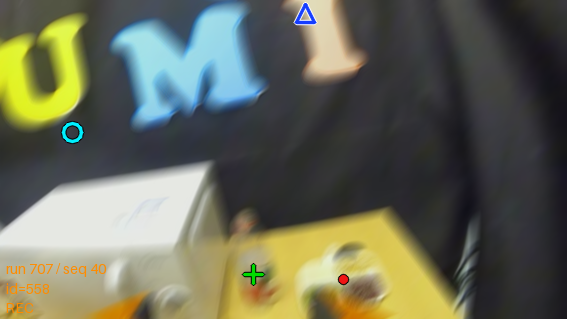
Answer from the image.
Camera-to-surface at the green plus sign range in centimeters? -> Approximately 46.3 centimeters.
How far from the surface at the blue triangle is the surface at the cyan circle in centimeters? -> Approximately 66.1 centimeters.
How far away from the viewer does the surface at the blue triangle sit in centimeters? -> Approximately 66.5 centimeters.
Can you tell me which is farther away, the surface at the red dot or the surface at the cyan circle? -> The surface at the cyan circle.
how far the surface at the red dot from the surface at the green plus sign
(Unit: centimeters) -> Approximately 17.7 centimeters.
